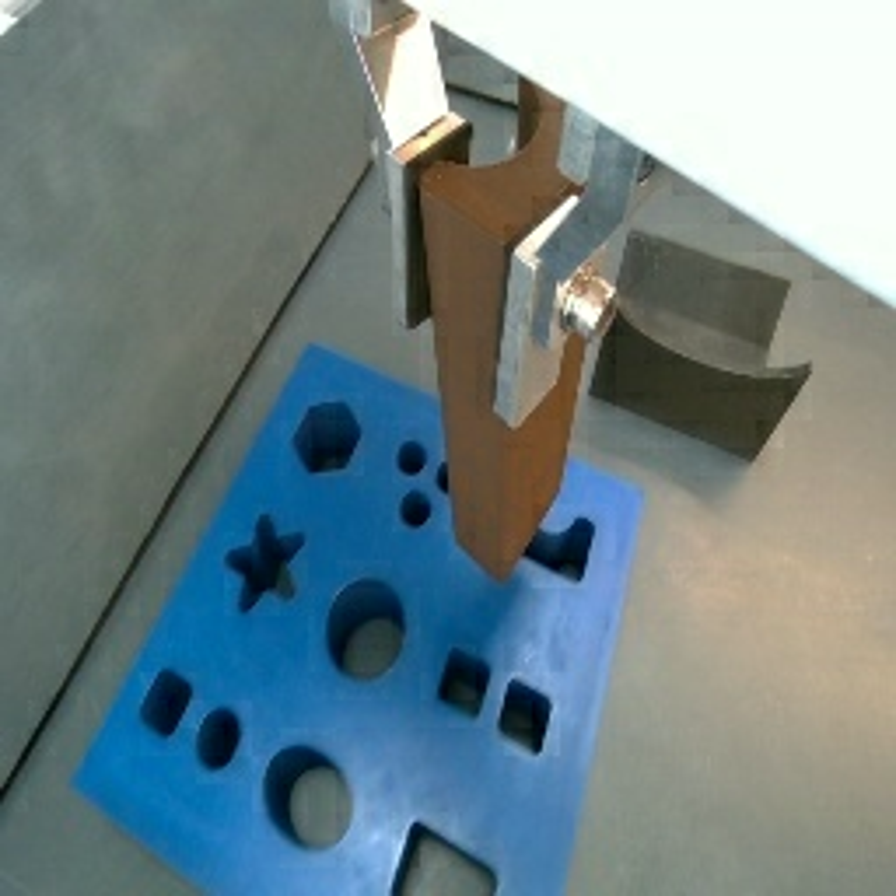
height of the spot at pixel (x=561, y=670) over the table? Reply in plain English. Relative to the table, the height of the spot at pixel (x=561, y=670) is 0.049m.
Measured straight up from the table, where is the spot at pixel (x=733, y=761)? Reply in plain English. Measured up from the table, the spot at pixel (x=733, y=761) is at 0.000m.
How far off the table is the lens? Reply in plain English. The camera is 0.333m above the table.
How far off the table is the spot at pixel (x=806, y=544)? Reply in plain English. Relative to the table, the height of the spot at pixel (x=806, y=544) is 0.000m.
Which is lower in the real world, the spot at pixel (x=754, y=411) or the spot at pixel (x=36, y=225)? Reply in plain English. The one that's lower is the spot at pixel (x=754, y=411).
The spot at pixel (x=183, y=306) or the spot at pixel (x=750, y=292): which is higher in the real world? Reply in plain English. Of the spot at pixel (x=183, y=306) and the spot at pixel (x=750, y=292), the spot at pixel (x=183, y=306) is higher.
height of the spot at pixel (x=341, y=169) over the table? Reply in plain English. The spot at pixel (x=341, y=169) is 0.016m above the table.
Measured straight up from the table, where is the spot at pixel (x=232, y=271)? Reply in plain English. Relative to the table, the height of the spot at pixel (x=232, y=271) is 0.039m.
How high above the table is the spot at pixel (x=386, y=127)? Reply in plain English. Relative to the table, the height of the spot at pixel (x=386, y=127) is 0.256m.
